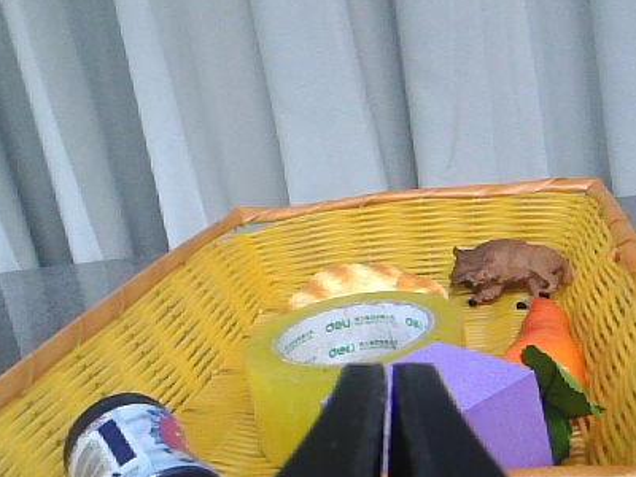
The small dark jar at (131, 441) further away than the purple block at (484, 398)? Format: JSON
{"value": true}
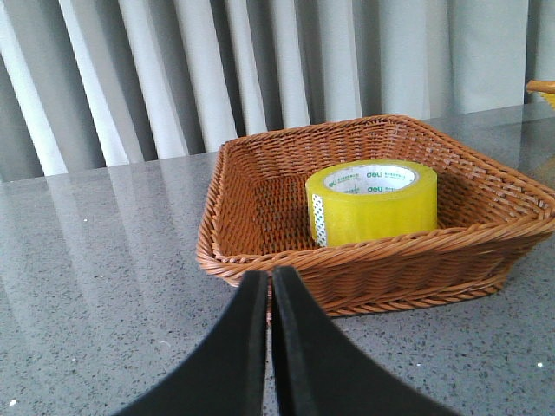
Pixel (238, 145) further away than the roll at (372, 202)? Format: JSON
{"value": true}
